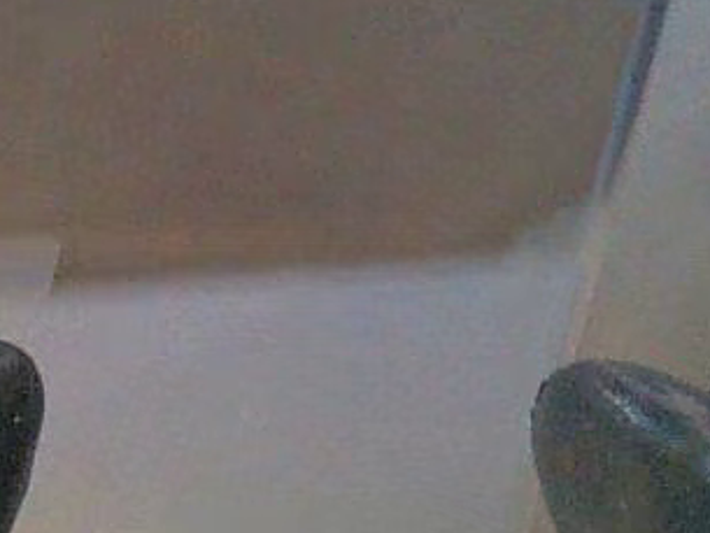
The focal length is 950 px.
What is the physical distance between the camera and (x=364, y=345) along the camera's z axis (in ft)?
1.76

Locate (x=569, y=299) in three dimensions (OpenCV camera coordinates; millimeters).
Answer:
(116, 19, 548)

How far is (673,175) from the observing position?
0.51 m

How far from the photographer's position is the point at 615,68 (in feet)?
1.53

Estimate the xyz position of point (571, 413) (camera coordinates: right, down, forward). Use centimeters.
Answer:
(2.2, 1.5, 10.2)

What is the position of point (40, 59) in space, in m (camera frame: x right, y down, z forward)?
(-0.134, -0.089, 0.394)

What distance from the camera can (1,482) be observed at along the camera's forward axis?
0.297 ft

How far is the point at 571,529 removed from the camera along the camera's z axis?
10.2 cm

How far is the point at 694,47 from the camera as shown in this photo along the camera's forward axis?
473 millimetres

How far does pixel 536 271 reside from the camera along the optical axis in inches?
20.92

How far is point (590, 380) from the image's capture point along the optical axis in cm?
9.9

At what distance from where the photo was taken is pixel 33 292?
466mm
